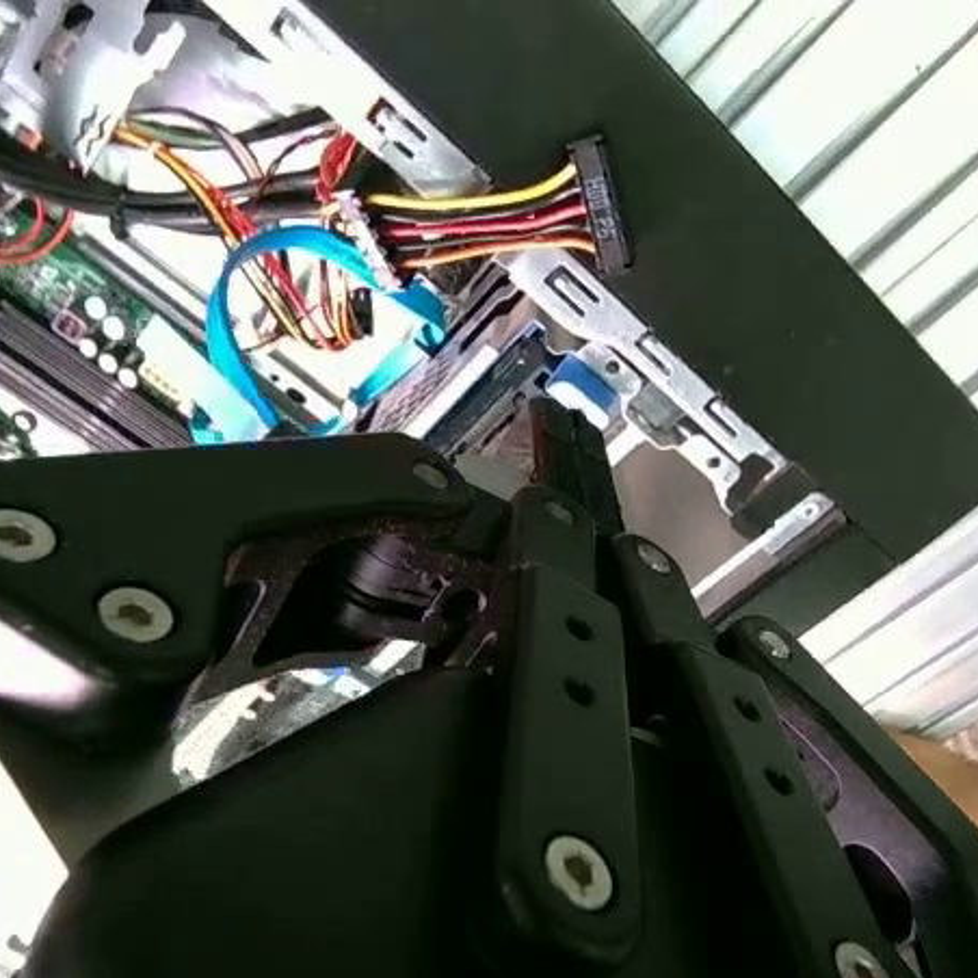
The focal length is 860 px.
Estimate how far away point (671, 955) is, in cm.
7.1
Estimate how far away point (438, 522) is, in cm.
11.2
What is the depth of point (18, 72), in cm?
25.8
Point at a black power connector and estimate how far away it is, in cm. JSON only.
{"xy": [591, 193], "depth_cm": 15.0}
